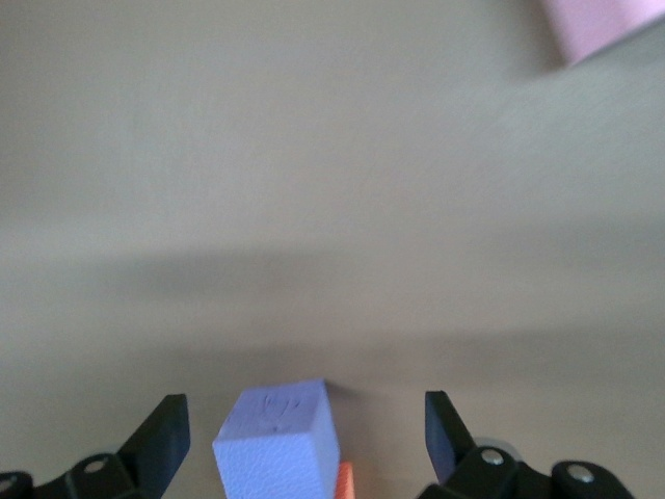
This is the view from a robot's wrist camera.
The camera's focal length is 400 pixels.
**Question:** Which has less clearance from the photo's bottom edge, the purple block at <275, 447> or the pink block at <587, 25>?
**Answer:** The purple block.

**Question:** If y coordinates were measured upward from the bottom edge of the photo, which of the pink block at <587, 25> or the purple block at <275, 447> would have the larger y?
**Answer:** The pink block.

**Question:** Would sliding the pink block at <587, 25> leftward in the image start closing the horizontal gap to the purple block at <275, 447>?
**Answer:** Yes.

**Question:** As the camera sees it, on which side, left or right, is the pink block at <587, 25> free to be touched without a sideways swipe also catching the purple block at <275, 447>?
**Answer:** Right.

